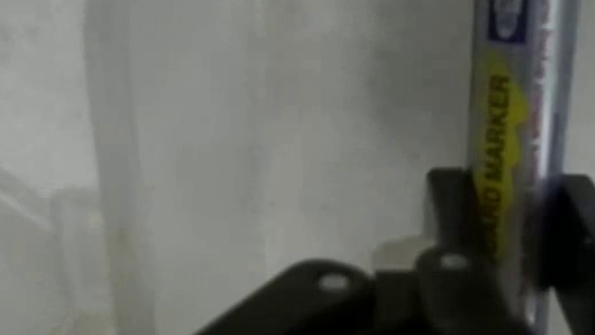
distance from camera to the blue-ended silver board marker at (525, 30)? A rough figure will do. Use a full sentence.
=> The blue-ended silver board marker at (525, 30) appears at a camera distance of 14 cm.
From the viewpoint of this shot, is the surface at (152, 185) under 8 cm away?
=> nope
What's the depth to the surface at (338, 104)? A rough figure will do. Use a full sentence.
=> The z-distance from the camera to the surface at (338, 104) is 18 cm.
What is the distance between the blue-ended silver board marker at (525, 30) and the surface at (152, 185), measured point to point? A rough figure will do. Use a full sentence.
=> distance from the blue-ended silver board marker at (525, 30) to the surface at (152, 185) is roughly 9 cm
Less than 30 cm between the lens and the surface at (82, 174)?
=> yep
